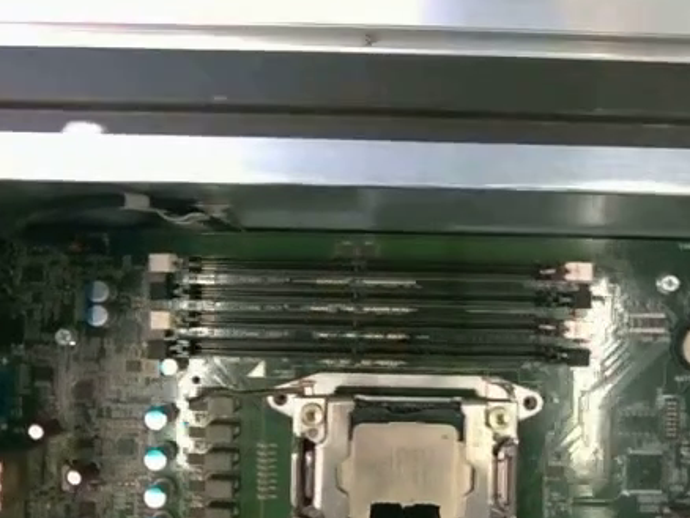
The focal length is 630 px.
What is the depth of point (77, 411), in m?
0.235
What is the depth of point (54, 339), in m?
0.235
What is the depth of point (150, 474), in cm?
23.5
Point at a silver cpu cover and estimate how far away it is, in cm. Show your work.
Pixel: (391, 440)
Edge pixels: (294, 470), (515, 473)
Size in pixels = √((515 - 294)² + (473 - 470)²) = 221 px
Actual size ≈ 8.1 cm
Depth = focal length × actual size / size in pixels = 630 × 8.1 / 221 = 23.1 cm
